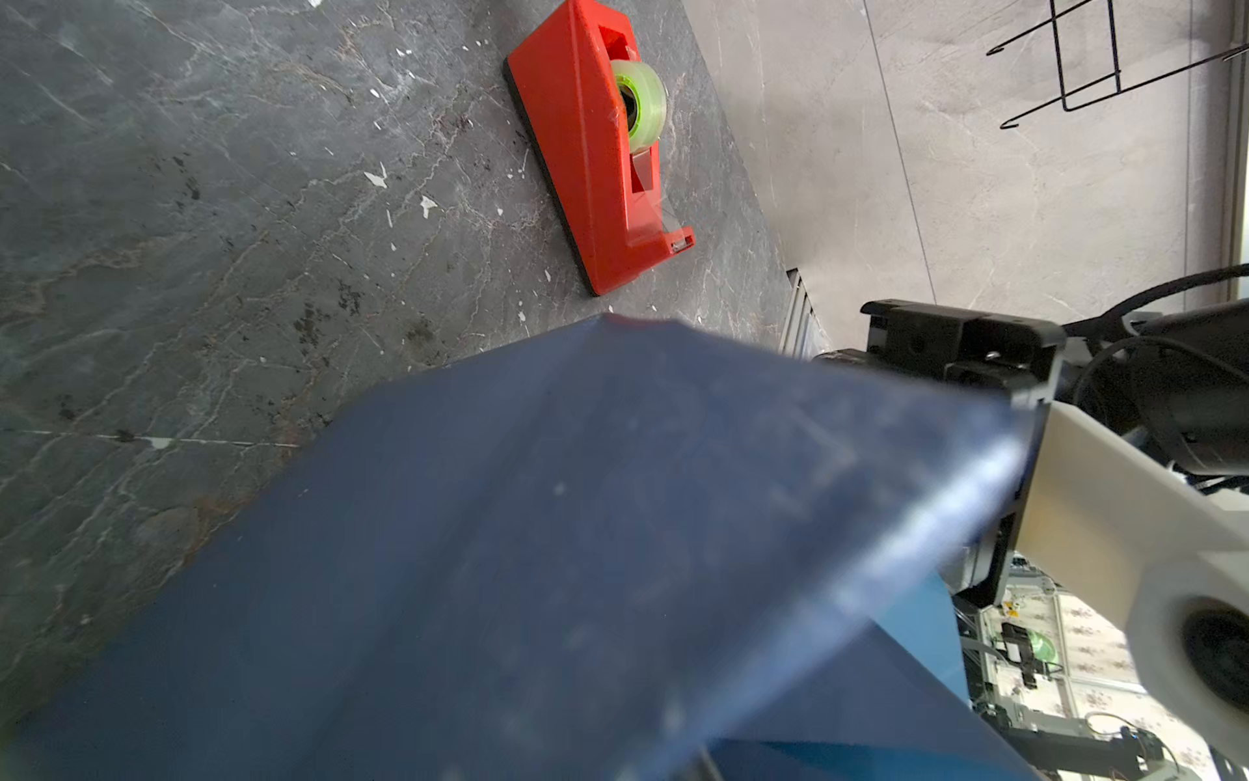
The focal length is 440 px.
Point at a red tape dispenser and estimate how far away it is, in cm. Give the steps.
Pixel: (594, 155)
Opposite edges: (544, 163), (665, 116)
Size in pixels = √((665 − 544)² + (163 − 116)²) = 130 px
True size ≈ 8.2 cm
Depth = focal length × true size / size in pixels = 440 × 8.2 / 130 = 27.8 cm
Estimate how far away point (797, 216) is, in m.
0.699
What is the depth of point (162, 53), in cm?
15.3
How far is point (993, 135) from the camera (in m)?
0.549
